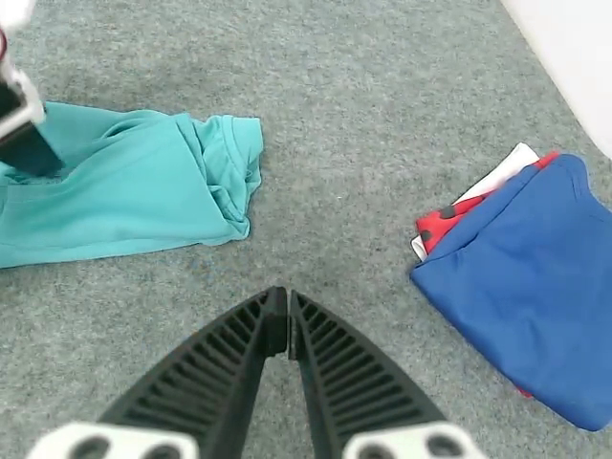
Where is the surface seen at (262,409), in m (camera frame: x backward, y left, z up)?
(-0.258, 0.032, -0.107)

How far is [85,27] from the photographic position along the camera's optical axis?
0.355 meters

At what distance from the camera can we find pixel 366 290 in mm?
314

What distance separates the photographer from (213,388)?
9.1cm

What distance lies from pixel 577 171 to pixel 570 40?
0.789 ft

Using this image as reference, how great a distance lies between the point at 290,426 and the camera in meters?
0.258

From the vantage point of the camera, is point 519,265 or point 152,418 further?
point 519,265

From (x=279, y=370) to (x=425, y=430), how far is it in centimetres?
20.6

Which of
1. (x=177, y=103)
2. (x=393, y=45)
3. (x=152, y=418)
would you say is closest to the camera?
(x=152, y=418)

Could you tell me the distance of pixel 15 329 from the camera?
24.3 centimetres

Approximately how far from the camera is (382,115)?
400 mm

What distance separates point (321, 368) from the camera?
0.098m

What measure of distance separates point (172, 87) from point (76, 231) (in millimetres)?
147

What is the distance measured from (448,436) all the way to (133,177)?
25.8 cm

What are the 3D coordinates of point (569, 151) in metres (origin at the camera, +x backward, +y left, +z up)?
(-0.449, -0.263, 0.081)

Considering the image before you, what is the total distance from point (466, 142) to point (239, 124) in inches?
8.80

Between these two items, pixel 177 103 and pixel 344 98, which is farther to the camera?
pixel 344 98

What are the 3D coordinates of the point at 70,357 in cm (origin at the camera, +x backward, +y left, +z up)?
(-24.4, 13.8, -7.2)

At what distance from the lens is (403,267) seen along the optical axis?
1.085 ft

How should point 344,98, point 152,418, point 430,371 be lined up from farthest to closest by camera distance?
point 344,98, point 430,371, point 152,418

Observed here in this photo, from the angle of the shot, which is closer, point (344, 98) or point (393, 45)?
point (344, 98)

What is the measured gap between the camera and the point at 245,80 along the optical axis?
374 mm

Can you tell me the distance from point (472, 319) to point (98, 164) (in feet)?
0.863
